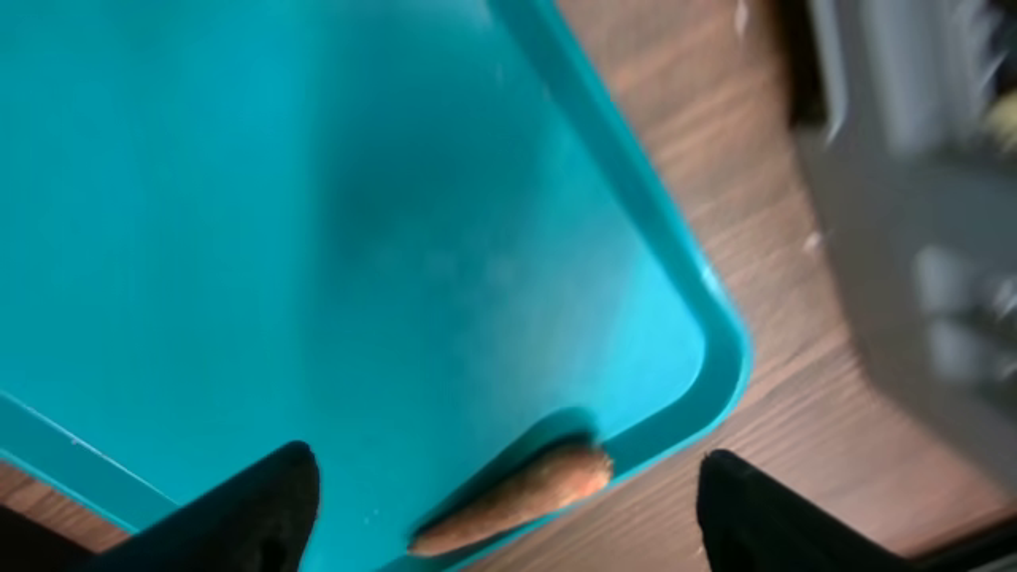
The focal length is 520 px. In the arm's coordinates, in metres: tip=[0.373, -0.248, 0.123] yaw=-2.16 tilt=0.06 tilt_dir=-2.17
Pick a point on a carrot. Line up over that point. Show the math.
Carrot: pixel (566, 475)
Spot straight below the gripper: (491, 230)
Error right in the picture ≈ 0.036 m
Error up in the picture ≈ -0.121 m
Picture right, in the arm's axes = (cos(yaw), sin(yaw)) = (cos(-2.16), sin(-2.16)) = (-0.556, -0.831)
Picture up, in the arm's axes = (-sin(yaw), cos(yaw)) = (0.831, -0.556)
Move = error right × picture right + error up × picture up = 0.036 × (-0.556, -0.831) + (-0.121) × (0.831, -0.556) = (-0.121, 0.037) m
New position = tip + move = (0.373, -0.248) + (-0.121, 0.037) = (0.252, -0.211) m
Distance to move = √((-0.121)² + 0.037²) = 0.127 m
Lined up before the move (within 0.02 m)? 0.127 ≥ 0.02, so no
